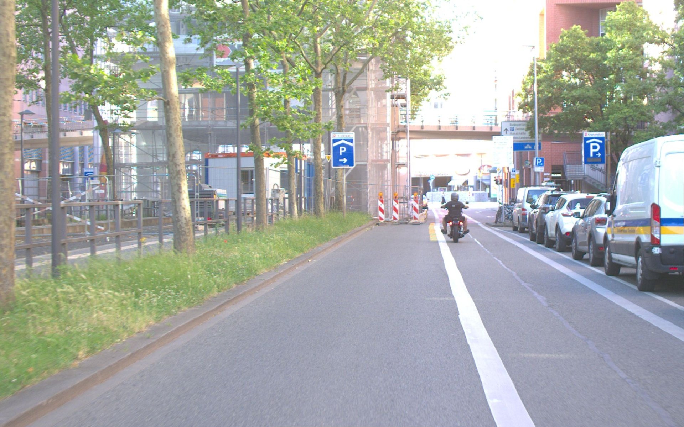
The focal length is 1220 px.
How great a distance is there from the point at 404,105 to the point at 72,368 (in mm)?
65920

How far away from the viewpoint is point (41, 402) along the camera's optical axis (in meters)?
8.17

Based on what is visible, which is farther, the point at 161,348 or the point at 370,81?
the point at 370,81

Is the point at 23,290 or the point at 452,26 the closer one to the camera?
the point at 23,290

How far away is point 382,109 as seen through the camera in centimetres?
7213

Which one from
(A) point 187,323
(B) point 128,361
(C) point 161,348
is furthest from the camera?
(A) point 187,323

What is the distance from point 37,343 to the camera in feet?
33.9

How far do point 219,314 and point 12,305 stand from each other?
9.88ft

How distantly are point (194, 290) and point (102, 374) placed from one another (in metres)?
5.84

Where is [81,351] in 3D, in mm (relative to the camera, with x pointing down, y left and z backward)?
(1181, 2159, -10217)

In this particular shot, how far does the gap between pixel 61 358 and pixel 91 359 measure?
42cm

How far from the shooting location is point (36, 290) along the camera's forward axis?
13.3 metres

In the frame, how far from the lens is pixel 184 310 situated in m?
13.9

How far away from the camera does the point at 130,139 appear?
221 feet

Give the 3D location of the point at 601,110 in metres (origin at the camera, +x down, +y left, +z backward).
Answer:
(-5.00, -13.33, -62.24)

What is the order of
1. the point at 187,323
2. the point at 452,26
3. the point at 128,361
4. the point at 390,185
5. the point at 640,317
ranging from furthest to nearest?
the point at 390,185, the point at 452,26, the point at 640,317, the point at 187,323, the point at 128,361

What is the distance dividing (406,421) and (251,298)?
905cm

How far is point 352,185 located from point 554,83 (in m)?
11.3

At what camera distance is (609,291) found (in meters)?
18.9

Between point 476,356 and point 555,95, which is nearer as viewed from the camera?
point 476,356

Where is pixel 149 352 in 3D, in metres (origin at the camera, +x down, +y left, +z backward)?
(1.28, 1.71, -10.97)

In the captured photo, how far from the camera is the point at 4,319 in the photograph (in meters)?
11.4

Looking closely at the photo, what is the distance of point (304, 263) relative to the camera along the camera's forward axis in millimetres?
23879
